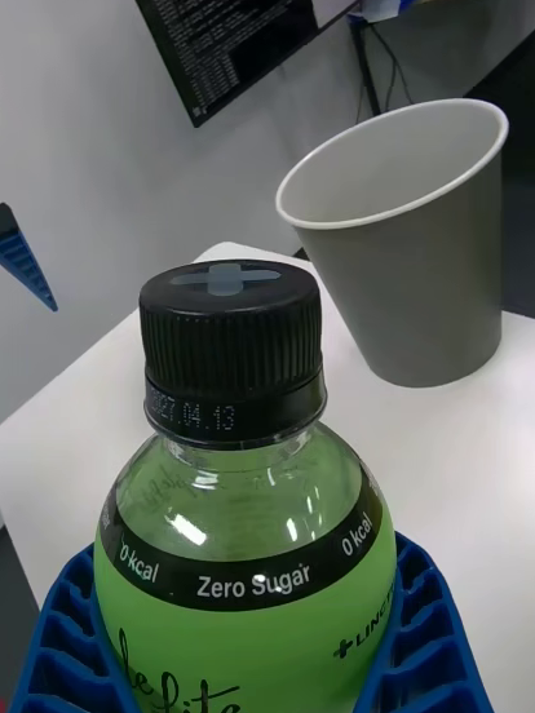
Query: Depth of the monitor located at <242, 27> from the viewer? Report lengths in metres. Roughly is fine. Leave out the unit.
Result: 1.53
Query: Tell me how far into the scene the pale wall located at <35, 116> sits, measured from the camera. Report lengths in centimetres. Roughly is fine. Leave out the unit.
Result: 153
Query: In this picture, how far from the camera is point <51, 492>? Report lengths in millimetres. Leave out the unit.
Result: 688
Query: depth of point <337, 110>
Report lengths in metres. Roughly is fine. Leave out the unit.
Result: 2.27
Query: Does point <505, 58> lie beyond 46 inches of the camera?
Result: Yes.
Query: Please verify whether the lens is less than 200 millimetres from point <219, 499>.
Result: Yes.
